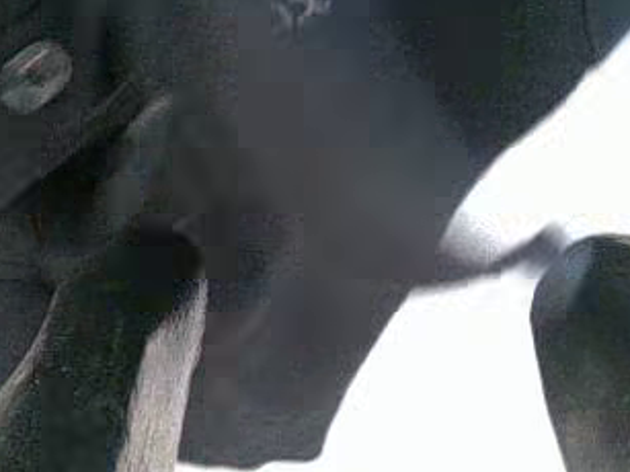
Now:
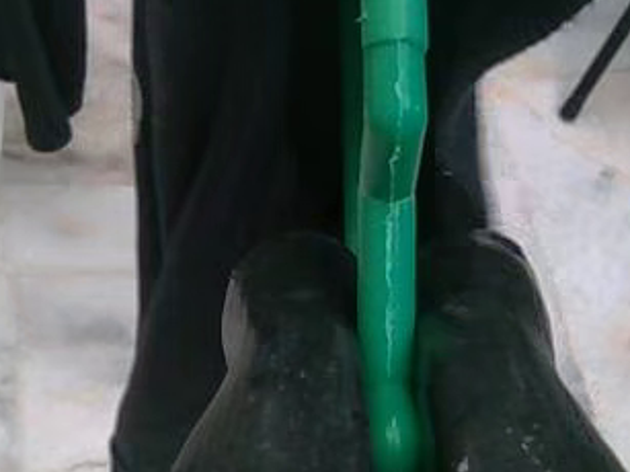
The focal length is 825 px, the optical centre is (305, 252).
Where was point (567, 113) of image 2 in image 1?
out of view
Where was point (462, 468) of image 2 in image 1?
on the gripper
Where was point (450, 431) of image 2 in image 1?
on the gripper
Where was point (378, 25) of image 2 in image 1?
moved
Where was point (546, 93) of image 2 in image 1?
out of view
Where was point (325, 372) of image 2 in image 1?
on the gripper
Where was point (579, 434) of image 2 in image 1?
on the gripper
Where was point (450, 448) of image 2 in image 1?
on the gripper
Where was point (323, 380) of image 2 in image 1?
on the gripper
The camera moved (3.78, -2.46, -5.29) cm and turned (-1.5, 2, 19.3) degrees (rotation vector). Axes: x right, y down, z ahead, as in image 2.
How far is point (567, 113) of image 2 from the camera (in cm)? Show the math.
Same point in image 1: out of view, so can't triangulate
Estimated depth ≈ 105.6 cm
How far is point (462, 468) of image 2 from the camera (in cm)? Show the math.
Same point in image 1: it moves with the camera, so can't triangulate
Estimated depth ≈ 5.9 cm
